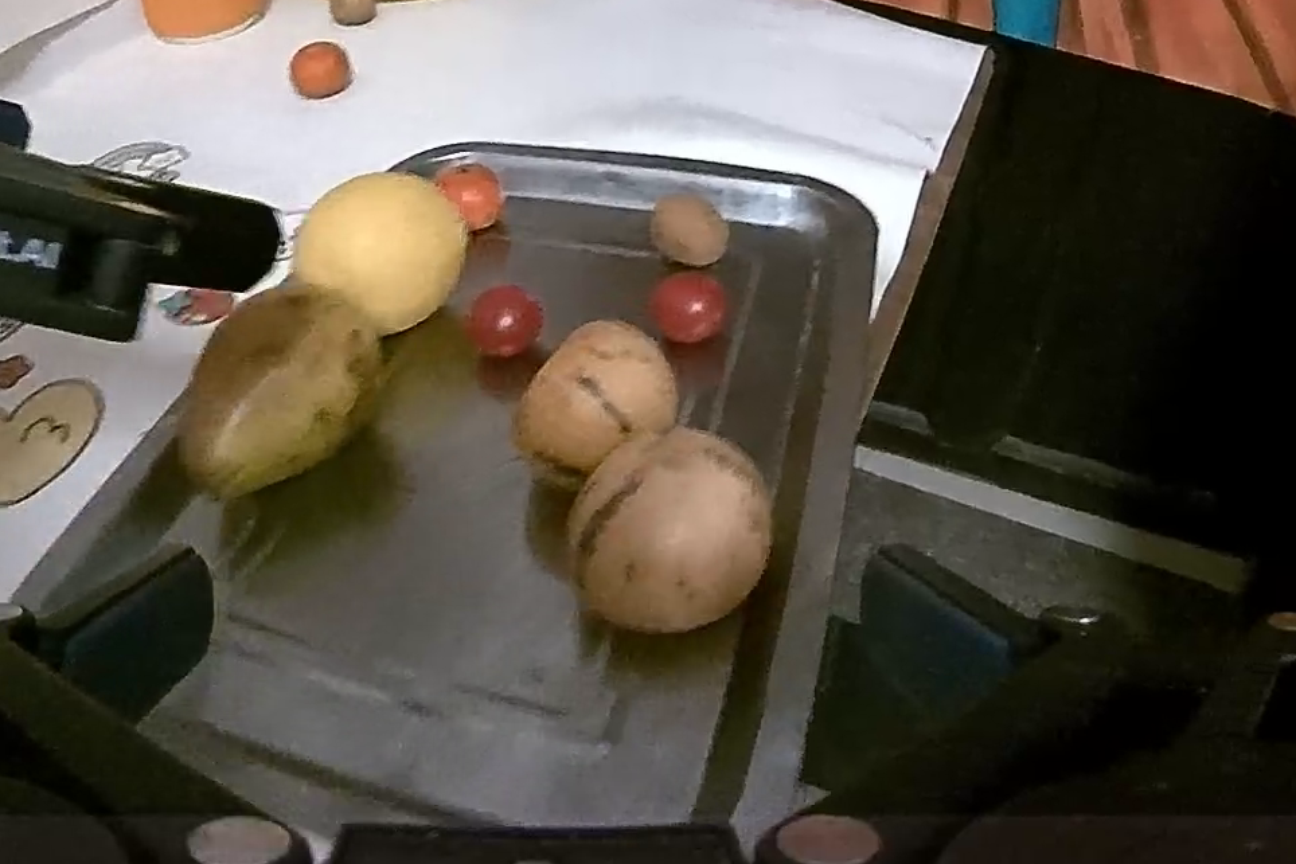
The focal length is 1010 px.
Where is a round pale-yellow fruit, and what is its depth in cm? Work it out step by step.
Position in the image: (387, 246)
Edges: (311, 206), (455, 287)
Size in the image = √((455 - 311)² + (287 - 206)²) = 165 px
True size ≈ 5.6 cm
Depth = focal length × true size / size in the image = 1010 × 5.6 / 165 = 34.3 cm
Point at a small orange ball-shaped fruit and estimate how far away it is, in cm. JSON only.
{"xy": [317, 69], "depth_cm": 50.8}
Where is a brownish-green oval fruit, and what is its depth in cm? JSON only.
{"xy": [287, 406], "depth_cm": 27.2}
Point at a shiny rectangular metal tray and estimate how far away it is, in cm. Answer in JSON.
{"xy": [781, 246], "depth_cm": 38.4}
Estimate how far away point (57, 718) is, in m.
0.068
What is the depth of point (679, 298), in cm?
33.1
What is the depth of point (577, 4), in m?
0.622
